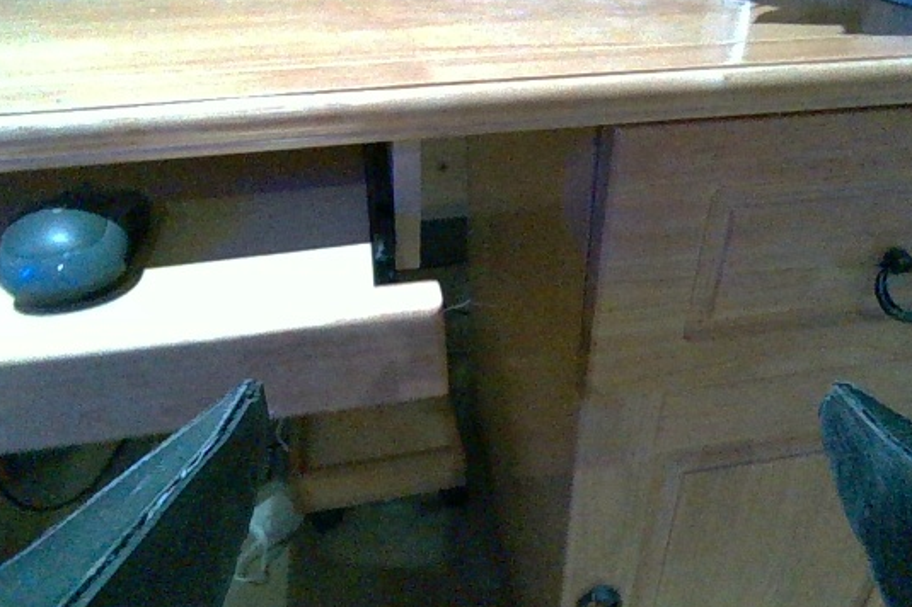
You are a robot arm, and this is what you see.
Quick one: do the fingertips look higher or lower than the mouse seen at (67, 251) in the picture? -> Lower.
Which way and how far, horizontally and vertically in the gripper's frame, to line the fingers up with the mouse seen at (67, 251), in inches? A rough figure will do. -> 8 inches to the left and 3 inches down.
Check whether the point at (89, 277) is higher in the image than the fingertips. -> Yes.
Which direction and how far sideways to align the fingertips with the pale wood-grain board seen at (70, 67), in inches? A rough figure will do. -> 9 inches to the left.
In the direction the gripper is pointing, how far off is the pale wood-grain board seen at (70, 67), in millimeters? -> Approximately 264 millimeters.
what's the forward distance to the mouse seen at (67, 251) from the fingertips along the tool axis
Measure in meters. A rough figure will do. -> Approximately 0.18 meters.
